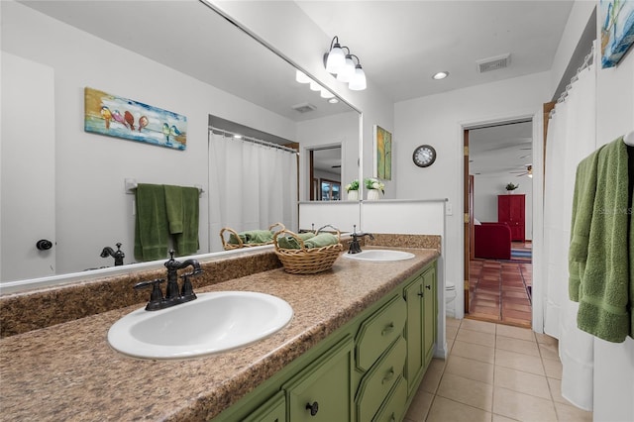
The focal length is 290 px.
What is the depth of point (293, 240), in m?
1.337
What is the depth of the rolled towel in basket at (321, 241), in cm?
137.0
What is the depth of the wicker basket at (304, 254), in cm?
129.4
